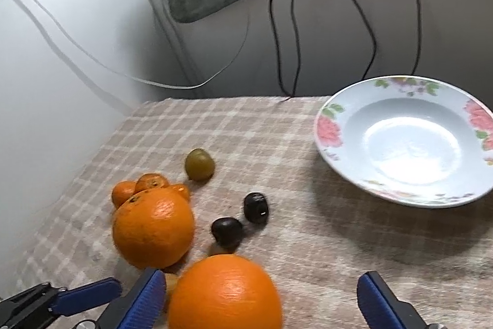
Suppose we store range-from-camera for the large orange at column 226, row 308 and the green fruit at column 199, row 162. Which gets the minimum of the two ranges, the large orange at column 226, row 308 or the green fruit at column 199, row 162?
A) the large orange
B) the green fruit
A
Suppose a robot must pull the white floral-rimmed plate at column 418, row 142, not push it, so it lines up with the image centre. Which side of the white floral-rimmed plate at column 418, row 142 should the gripper hold, left or right?
A) left
B) right
A
Scanning upward from the bottom edge of the image, which of the large orange at column 226, row 308 or the green fruit at column 199, row 162 do you hit last?
A) the large orange
B) the green fruit
B
If this photo were rotated a quarter turn clockwise, which part would the white floral-rimmed plate at column 418, row 142 end up in, top or bottom?
A) top
B) bottom
B
